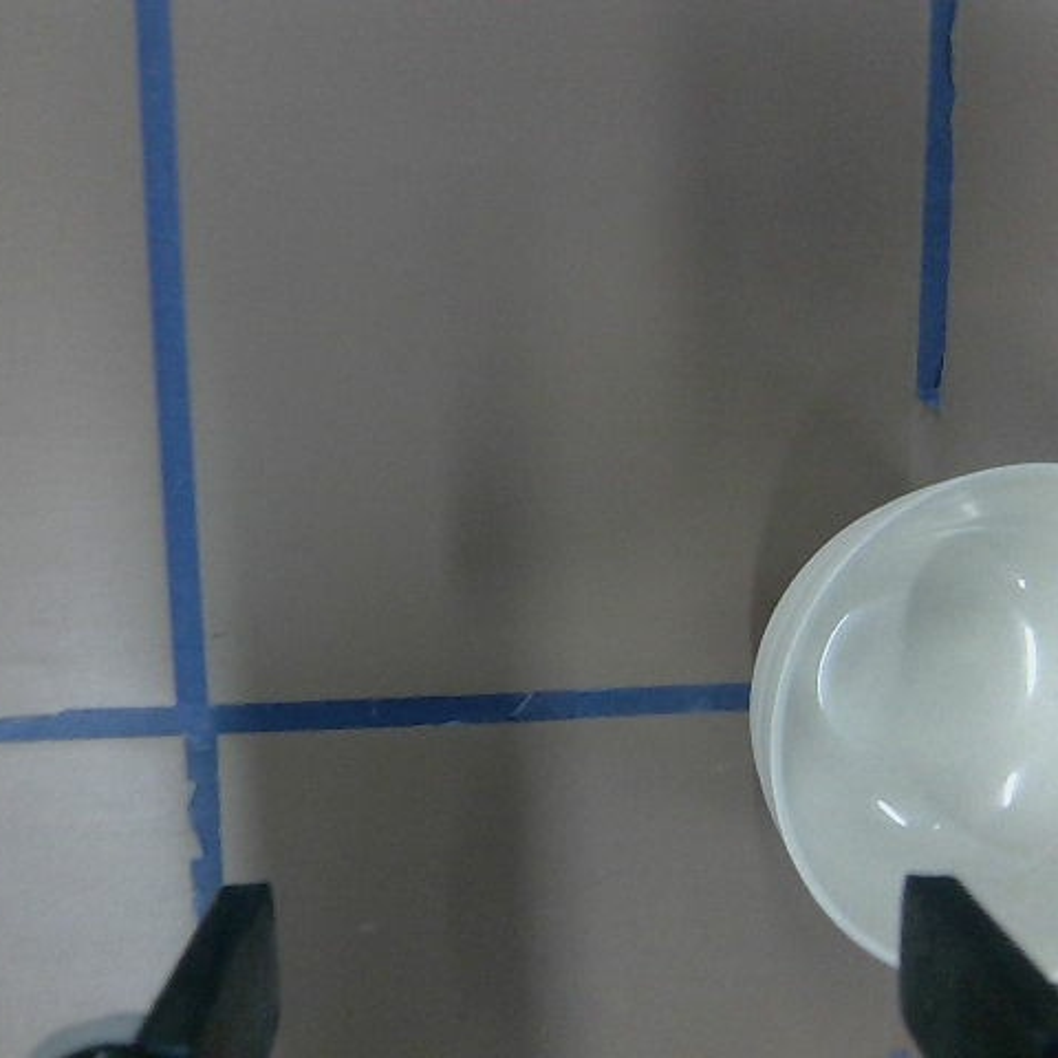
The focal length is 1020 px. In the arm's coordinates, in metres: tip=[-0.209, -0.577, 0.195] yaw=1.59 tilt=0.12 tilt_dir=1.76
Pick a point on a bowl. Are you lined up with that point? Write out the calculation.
Bowl: at (977, 682)
Where the gripper would land: (484, 663)
Error right in the image ≈ 0.169 m
Error up in the image ≈ -0.015 m
Image right, in the arm's axes = (cos(yaw), sin(yaw)) = (cos(1.59), sin(1.59)) = (-0.019, 1.000)
Image up, in the arm's axes = (-sin(yaw), cos(yaw)) = (-1.000, -0.019)
Move = error right · image right + error up · image up = 0.169 · (-0.019, 1.000) + (-0.015) · (-1.000, -0.019) = (0.012, 0.169) m
New position = tip + move = (-0.209, -0.577) + (0.012, 0.169) = (-0.197, -0.408) m
Length of the move = √(0.012² + 0.169²) = 0.169 m
Lined up (within 0.02 m)? 0.169 ≥ 0.02, so no
